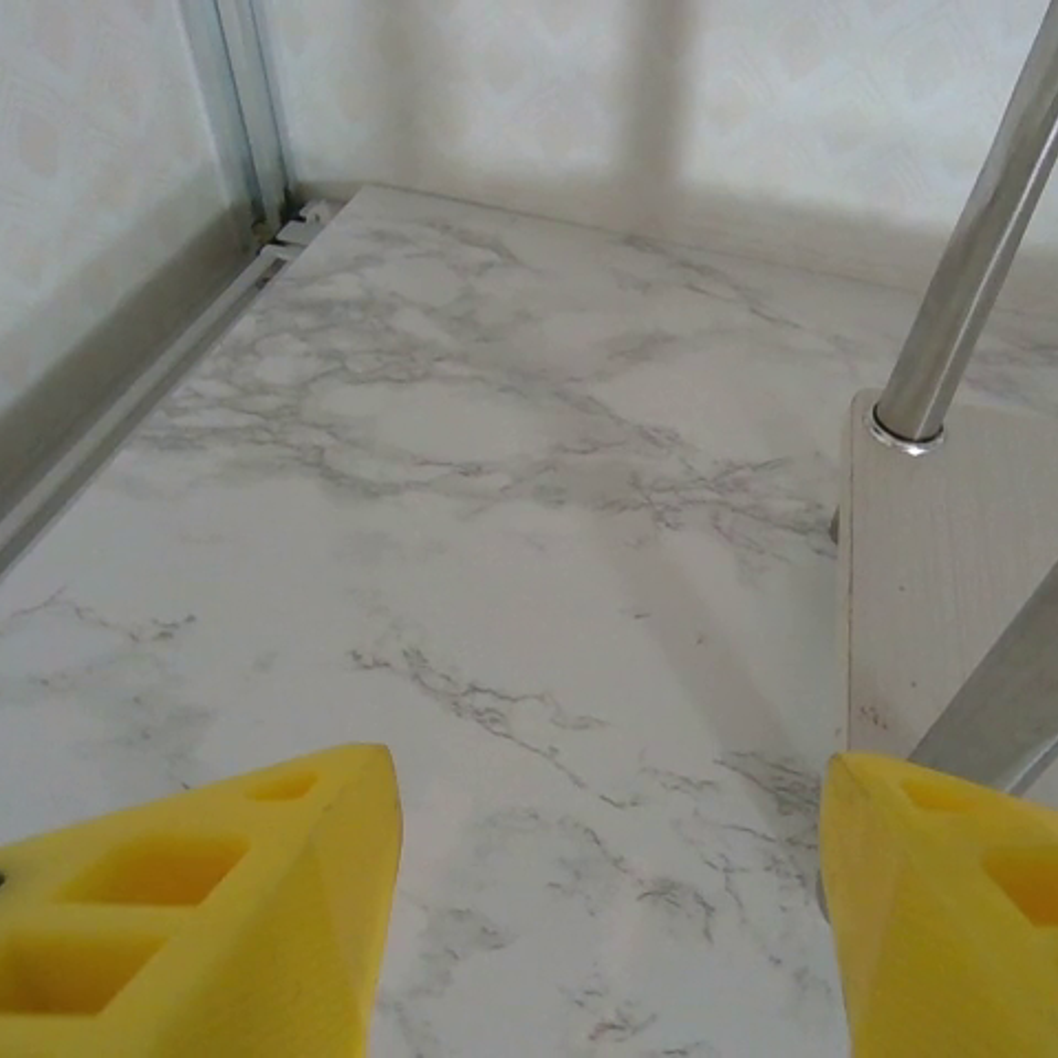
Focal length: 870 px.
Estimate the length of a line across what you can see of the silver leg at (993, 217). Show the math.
True size ≈ 1.9 cm
Edges: (966, 206), (1023, 230)
Size in the image = √((1023 − 966)² + (230 − 206)²) = 62 px
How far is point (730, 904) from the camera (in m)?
0.273
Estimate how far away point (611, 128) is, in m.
0.489
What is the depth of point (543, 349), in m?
0.452
